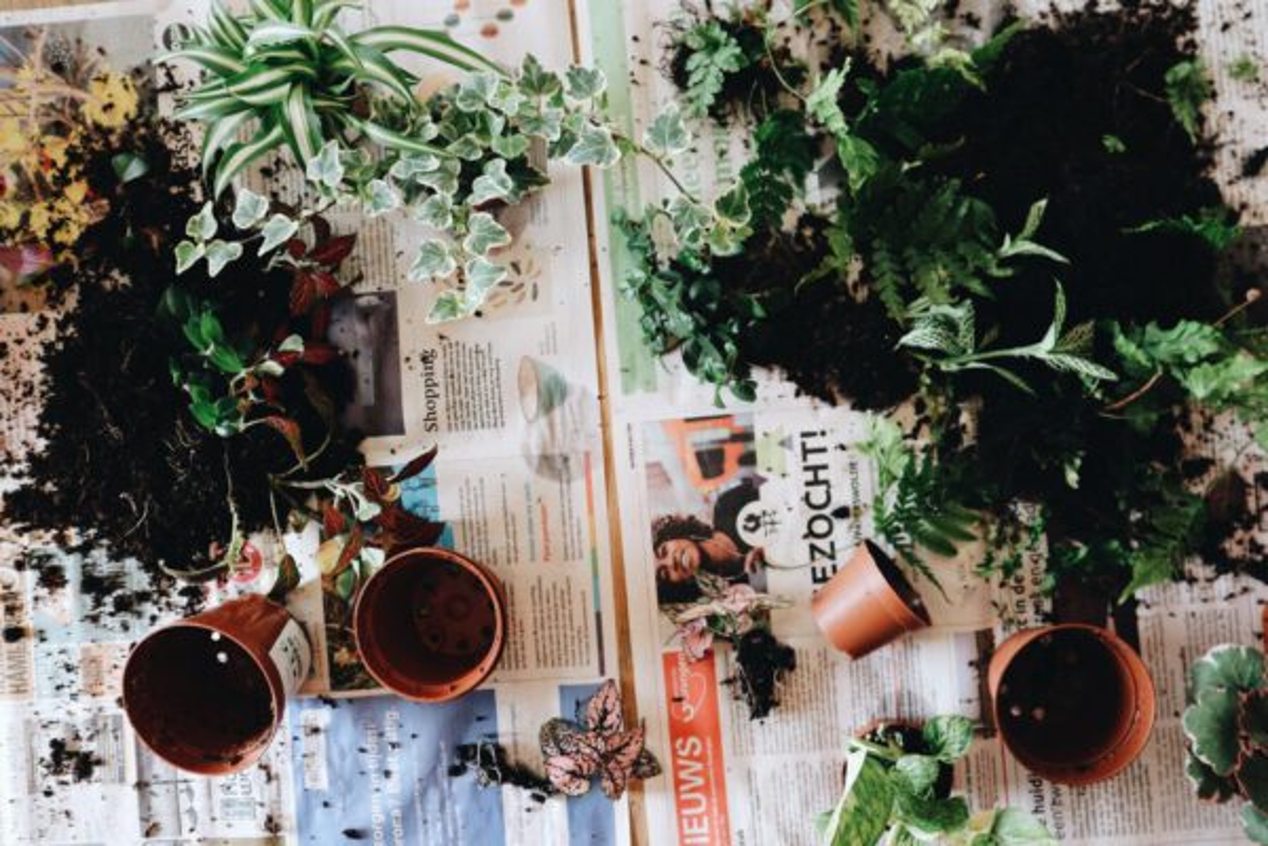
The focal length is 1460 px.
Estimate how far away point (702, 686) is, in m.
0.946
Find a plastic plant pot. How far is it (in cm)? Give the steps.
Position in the image: (216, 684)
Opposite edges: (142, 741), (296, 622)
Apparent size = sqrt((296 - 142)^2 + (741 - 622)^2) = 195 px
Physical size ≈ 12.3 cm
Depth = focal length * physical size / apparent size = 1460 * 12.3 / 195 = 92.1 cm
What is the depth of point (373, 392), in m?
0.959
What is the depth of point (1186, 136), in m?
0.920
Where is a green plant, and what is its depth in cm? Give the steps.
Position in the image: (971, 356)
Opposite edges: (907, 333), (1112, 371)
Apparent size = sqrt((1112 - 907)^2 + (371 - 333)^2) = 208 px
Physical size ≈ 12.5 cm
Depth = focal length * physical size / apparent size = 1460 * 12.5 / 208 = 87.7 cm
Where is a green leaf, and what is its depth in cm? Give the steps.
Position in the image: (1214, 728)
Opposite edges: (1209, 688), (1218, 775)
Apparent size = sqrt((1218 - 1209)^2 + (775 - 688)^2) = 87 px
Physical size ≈ 5.2 cm
Depth = focal length * physical size / apparent size = 1460 * 5.2 / 87 = 87.3 cm
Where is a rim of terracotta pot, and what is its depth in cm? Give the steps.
Position in the image: (258, 663)
Opposite edges: (195, 773), (227, 601)
Apparent size = sqrt((227 - 195)^2 + (773 - 601)^2) = 175 px
Physical size ≈ 10.8 cm
Depth = focal length * physical size / apparent size = 1460 * 10.8 / 175 = 90.1 cm
